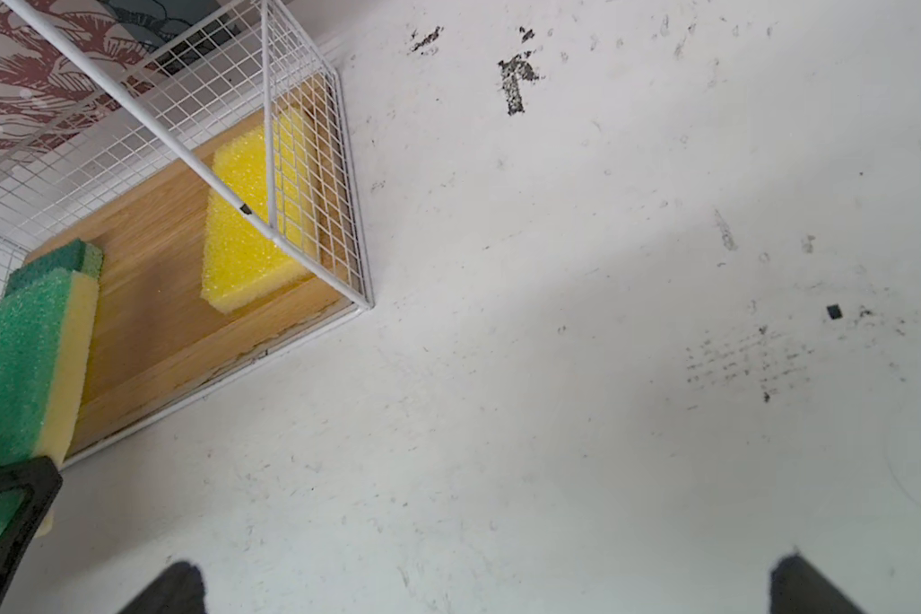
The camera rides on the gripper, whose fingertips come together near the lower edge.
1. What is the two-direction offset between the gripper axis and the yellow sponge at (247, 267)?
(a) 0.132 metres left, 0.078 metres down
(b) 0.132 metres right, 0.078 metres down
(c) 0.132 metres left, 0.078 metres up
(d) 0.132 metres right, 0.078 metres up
a
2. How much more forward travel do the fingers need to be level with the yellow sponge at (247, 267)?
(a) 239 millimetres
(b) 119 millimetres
a
